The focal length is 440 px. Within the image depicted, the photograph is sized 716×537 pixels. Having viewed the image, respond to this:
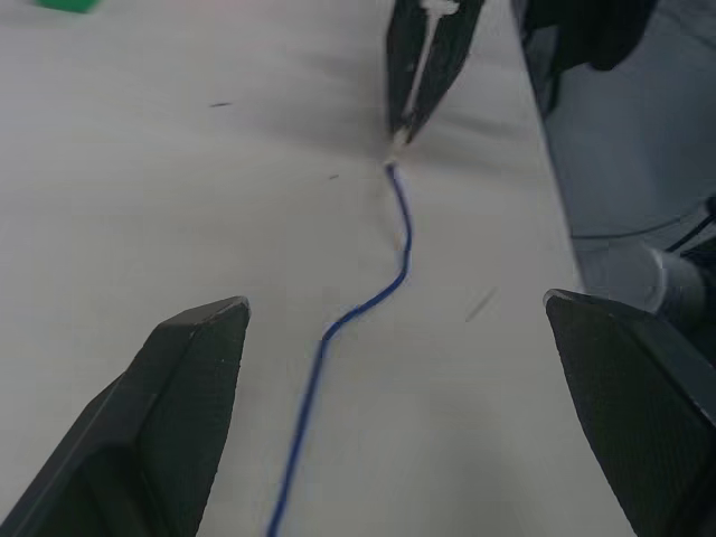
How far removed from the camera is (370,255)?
16.4 cm

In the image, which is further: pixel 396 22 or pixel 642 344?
pixel 396 22

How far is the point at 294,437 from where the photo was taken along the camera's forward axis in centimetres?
12.0

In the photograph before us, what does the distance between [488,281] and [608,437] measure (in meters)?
0.086

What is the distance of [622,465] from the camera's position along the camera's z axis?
0.240ft

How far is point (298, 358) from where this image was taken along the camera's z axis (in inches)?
5.25

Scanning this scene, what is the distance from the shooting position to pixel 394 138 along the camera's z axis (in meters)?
0.194

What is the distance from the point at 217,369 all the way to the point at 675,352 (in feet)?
0.250

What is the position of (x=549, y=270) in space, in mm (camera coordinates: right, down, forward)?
(74, 1, 169)

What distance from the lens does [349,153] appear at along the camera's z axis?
0.637 ft

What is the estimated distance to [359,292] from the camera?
0.154 metres

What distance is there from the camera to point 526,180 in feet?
0.663

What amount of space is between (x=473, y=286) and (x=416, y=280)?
0.067ft

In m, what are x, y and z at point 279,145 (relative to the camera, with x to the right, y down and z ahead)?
(-0.035, -0.053, 0.193)

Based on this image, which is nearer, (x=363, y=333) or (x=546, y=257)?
(x=363, y=333)

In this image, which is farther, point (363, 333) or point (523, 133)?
point (523, 133)

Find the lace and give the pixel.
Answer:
(388, 289)

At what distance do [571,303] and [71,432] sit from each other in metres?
0.092
